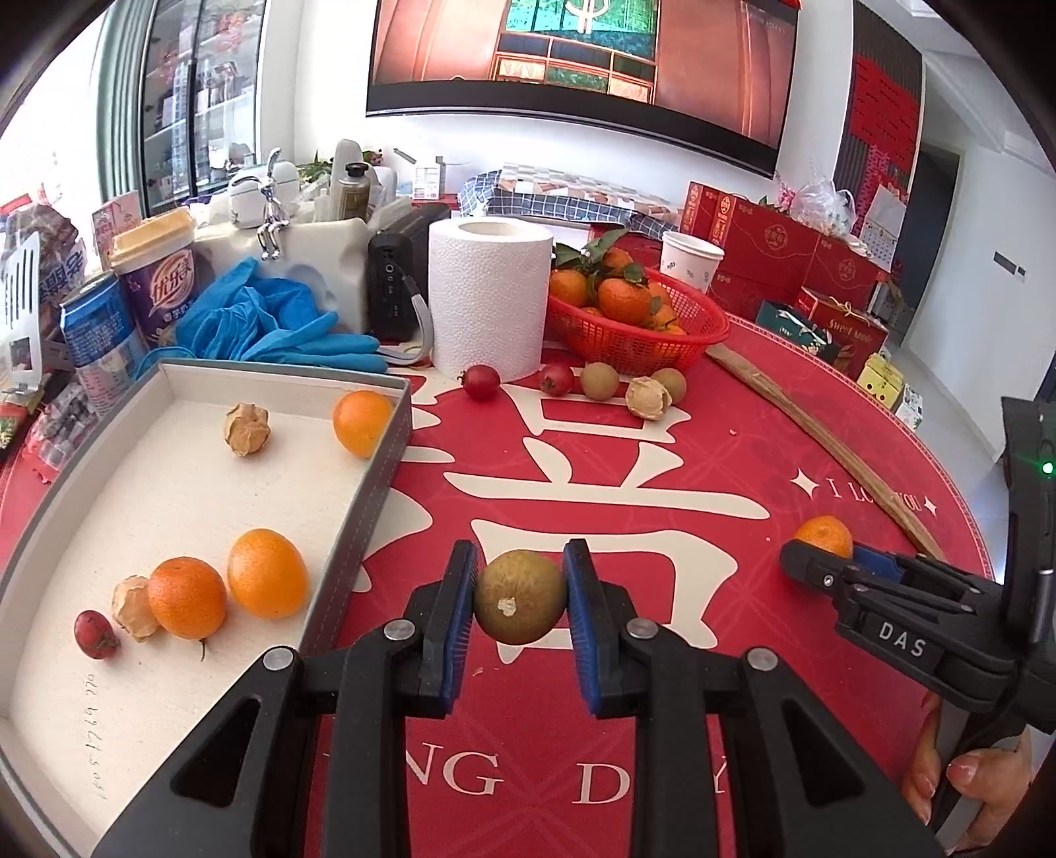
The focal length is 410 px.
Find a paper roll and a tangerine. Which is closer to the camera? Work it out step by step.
Paper roll: pixel (489, 266), depth ≈ 21.1 cm
Tangerine: pixel (361, 412), depth ≈ 18.7 cm
Comparison: 18.7 < 21.1
Answer: tangerine
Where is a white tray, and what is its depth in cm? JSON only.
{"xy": [196, 505], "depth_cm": 16.4}
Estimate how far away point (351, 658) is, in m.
0.065
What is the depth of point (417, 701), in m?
0.062
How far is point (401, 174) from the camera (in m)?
1.458
